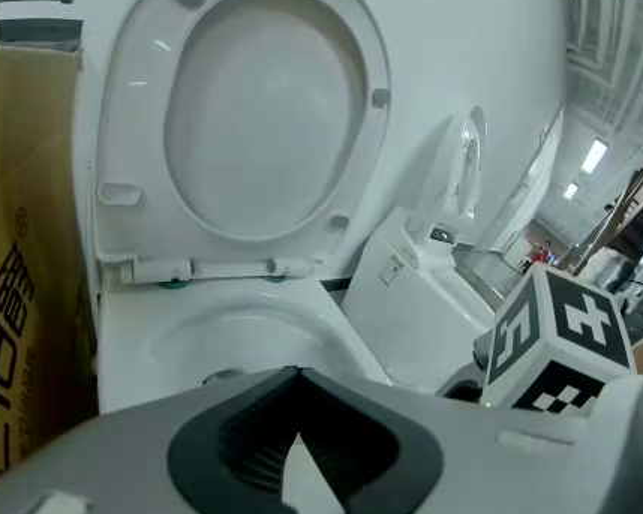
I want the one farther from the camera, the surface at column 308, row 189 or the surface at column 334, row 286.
the surface at column 334, row 286

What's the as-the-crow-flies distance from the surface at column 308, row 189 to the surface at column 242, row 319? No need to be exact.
around 24 cm

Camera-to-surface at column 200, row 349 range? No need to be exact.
around 32 cm

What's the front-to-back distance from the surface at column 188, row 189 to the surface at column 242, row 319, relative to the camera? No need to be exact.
around 14 cm

